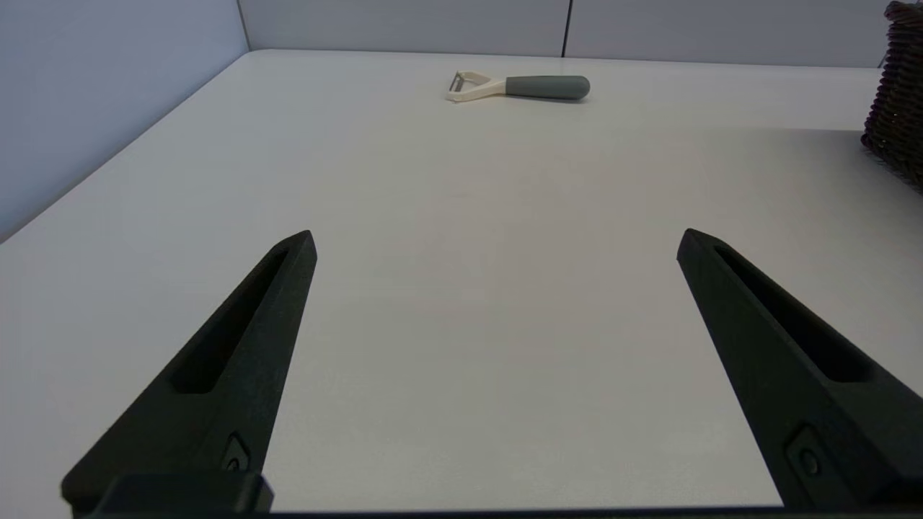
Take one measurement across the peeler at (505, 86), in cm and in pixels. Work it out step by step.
Actual span ≈ 14.4 cm
Opposite edges: (450, 86), (589, 86)
Apparent span = 589 − 450 = 139 px
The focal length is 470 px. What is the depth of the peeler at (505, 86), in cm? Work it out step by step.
Distance from the camera = focal length × actual span ÷ apparent span = 470 × 14.4 ÷ 139 = 48.7 cm
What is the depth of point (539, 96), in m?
0.484
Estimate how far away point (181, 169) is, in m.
0.360
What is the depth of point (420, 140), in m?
0.407
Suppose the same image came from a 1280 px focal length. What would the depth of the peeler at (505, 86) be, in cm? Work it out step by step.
Distance from the camera = focal length × actual span ÷ apparent span = 1280 × 14.4 ÷ 139 = 132.6 cm
